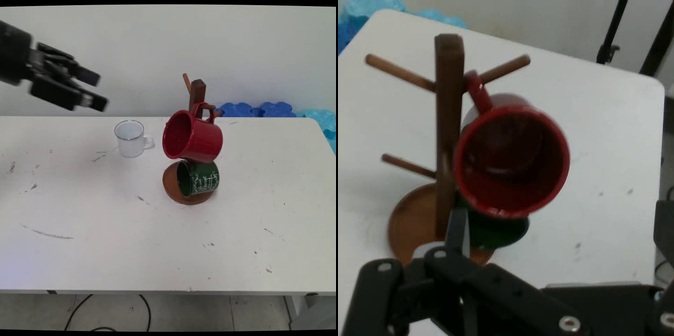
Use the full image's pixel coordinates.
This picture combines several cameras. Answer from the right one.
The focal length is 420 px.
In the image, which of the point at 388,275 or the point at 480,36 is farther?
the point at 480,36

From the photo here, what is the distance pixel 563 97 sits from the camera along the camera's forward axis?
76.7cm

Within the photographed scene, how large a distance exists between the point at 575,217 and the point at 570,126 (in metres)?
0.18

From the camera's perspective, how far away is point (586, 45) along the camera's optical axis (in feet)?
4.17

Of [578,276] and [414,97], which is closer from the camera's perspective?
[578,276]

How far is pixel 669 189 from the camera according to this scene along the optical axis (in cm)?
134.4

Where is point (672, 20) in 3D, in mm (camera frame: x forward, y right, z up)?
(1521, 581, 517)

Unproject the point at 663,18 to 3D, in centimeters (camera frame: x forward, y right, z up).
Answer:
(116.1, 42.0, 39.9)

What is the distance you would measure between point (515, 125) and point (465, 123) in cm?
6.0

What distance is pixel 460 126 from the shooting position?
39.2 centimetres

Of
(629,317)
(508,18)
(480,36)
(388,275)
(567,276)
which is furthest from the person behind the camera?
(508,18)

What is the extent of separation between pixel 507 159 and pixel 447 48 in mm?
153

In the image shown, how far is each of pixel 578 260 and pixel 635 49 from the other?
0.88 m

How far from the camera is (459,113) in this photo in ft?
1.24

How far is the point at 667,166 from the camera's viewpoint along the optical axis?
1398mm

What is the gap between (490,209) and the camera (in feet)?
1.19

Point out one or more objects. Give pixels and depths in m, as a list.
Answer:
- green mug (500,234): 0.503 m
- red mug (510,158): 0.446 m
- tree (448,105): 0.365 m

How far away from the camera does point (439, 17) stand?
995 mm
